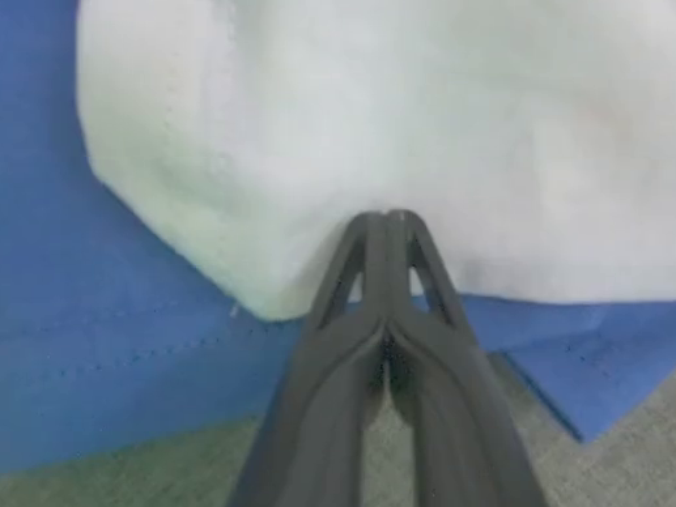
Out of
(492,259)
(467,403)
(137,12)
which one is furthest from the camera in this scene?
(492,259)

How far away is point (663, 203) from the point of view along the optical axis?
12.7 cm

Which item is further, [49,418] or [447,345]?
[49,418]

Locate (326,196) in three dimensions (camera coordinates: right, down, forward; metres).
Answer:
(-0.002, -0.010, 0.112)

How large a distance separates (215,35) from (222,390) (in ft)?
0.194

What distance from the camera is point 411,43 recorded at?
0.115m

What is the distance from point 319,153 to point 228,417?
0.047 metres

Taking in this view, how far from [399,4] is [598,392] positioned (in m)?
0.085

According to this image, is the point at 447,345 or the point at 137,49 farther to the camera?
the point at 137,49

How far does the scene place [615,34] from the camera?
0.385ft

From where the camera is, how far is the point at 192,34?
4.08 inches

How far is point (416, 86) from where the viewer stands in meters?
0.117

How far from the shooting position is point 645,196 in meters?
0.126

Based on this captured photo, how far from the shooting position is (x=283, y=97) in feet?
0.354

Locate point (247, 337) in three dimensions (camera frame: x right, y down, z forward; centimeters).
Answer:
(-1.5, 1.4, 11.3)

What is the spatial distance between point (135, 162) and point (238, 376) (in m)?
0.040

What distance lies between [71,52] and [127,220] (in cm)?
3.0

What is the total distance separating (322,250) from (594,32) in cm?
6.6

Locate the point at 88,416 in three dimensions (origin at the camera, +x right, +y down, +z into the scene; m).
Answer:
(-0.040, 0.026, 0.107)

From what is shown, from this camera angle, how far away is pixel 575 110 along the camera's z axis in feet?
0.397

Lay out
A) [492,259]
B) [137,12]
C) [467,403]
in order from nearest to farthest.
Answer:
[467,403] < [137,12] < [492,259]

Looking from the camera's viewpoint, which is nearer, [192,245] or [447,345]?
[447,345]

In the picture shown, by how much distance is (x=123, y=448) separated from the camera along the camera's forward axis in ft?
0.360
